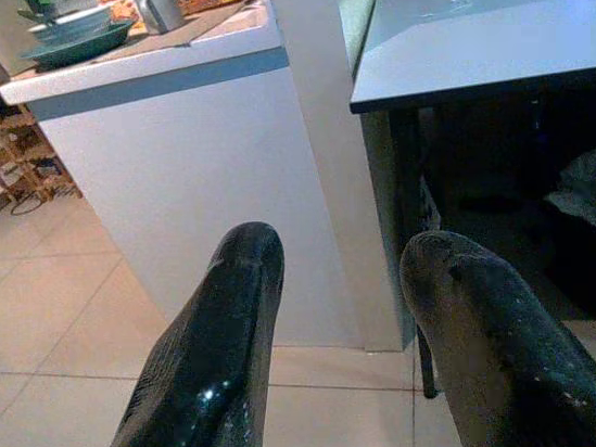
Query: From where this photo was taken, how far away is pixel (590, 184)? Report lengths in millimetres. A rough figure will do. Reply in plain English.
Result: Pixel (590, 184) lies at roughly 936 millimetres from the camera.
Query: what depth is pixel (490, 339) at
Report lengths in millimetres. A rough figure will do. Reply in plain English.
Result: Measured from the camera, pixel (490, 339) is 64 millimetres away.
Query: Along the viewing direction, how far away is pixel (168, 114)? Report lengths in millimetres. A rough figure will do. Reply in plain English.
Result: The camera sees pixel (168, 114) at a depth of 786 millimetres.
Query: What's the z-distance of pixel (510, 290) from the camera? Report lengths in millimetres. A rough figure will do. Reply in plain English.
Result: Pixel (510, 290) has a depth from the camera of 69 millimetres.
